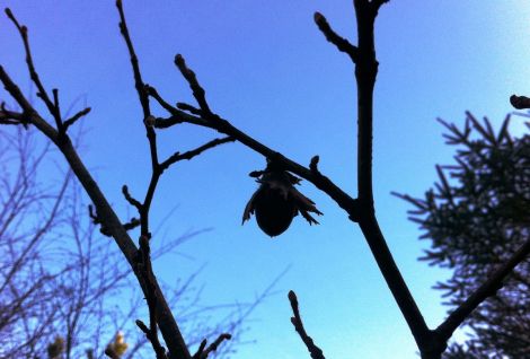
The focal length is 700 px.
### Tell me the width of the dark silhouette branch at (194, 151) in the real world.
0.3 cm

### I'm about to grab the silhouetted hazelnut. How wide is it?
3.6 cm

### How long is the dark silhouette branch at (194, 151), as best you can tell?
3.4 cm

